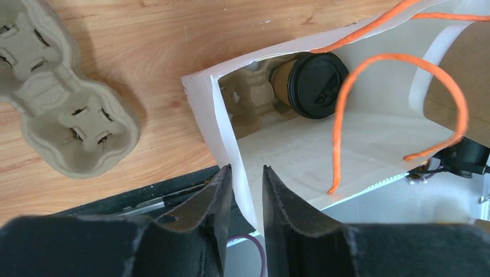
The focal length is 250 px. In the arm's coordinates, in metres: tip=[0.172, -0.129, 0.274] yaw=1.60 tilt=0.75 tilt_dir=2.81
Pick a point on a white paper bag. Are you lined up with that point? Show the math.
White paper bag: at (370, 158)
Going straight down, the gripper lands at: (194, 119)
Gap right in the image ≈ 0.123 m
Gap up in the image ≈ -0.010 m
Image right, in the arm's axes = (cos(yaw), sin(yaw)) = (cos(1.60), sin(1.60)) = (-0.029, 1.000)
Image up, in the arm's axes = (-sin(yaw), cos(yaw)) = (-1.000, -0.029)
Move = gap right × image right + gap up × image up = 0.123 × (-0.029, 1.000) + (-0.010) × (-1.000, -0.029) = (0.006, 0.123) m
New position = tip + move = (0.172, -0.129) + (0.006, 0.123) = (0.178, -0.006) m
Distance to move = √(0.006² + 0.123²) = 0.123 m
Lined up (within 0.02 m)? 0.123 ≥ 0.02, so no
